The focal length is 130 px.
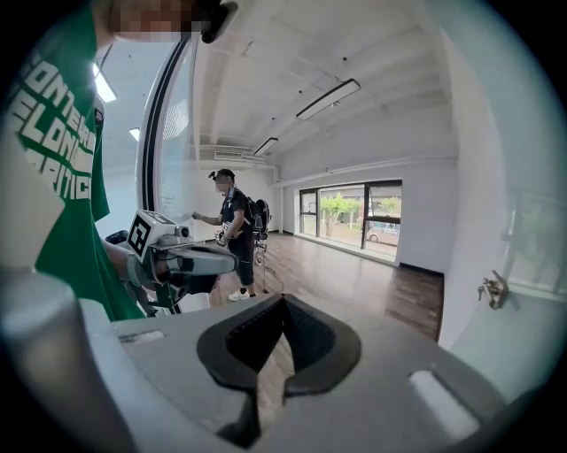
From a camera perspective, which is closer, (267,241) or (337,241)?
(337,241)

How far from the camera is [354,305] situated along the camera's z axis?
57.74 inches

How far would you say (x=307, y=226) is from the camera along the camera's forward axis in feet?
17.196

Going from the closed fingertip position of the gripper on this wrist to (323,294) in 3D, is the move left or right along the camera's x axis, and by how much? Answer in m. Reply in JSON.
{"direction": "right", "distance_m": 0.585}

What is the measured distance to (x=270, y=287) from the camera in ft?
6.584

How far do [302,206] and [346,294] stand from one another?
13.363 ft

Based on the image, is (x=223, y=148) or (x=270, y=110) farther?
(x=223, y=148)

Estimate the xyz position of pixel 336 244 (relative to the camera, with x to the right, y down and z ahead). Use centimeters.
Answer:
(156.7, 45.5, 382.7)

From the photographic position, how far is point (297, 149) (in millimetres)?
4199

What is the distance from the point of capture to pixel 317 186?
4.132m

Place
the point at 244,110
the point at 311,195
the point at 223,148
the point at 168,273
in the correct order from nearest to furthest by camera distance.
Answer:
the point at 168,273 → the point at 244,110 → the point at 223,148 → the point at 311,195

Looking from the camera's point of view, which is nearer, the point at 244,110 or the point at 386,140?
the point at 386,140

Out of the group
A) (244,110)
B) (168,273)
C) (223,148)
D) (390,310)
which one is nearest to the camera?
(168,273)

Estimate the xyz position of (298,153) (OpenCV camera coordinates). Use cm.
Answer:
(48.5, -261.8, 419.5)

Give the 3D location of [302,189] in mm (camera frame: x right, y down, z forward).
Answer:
(727, -1561, 5063)

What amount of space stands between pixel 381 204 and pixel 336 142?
1.942 m

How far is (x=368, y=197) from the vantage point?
2.988 m

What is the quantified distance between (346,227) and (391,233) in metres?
1.278

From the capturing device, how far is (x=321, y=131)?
3.201m

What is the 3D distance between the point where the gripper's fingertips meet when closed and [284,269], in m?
2.634

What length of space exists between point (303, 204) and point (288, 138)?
253.9 cm

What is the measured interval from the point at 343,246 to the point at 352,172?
6.637ft

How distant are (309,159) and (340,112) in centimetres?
166.6

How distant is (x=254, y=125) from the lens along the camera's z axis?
9.897 ft

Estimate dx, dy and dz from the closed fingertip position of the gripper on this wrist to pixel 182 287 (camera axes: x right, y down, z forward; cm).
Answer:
(-17.6, 5.2, 8.7)

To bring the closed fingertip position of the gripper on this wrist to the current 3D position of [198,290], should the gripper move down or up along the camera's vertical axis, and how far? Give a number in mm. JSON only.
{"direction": "down", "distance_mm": 66}

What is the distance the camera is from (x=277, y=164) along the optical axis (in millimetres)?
5142
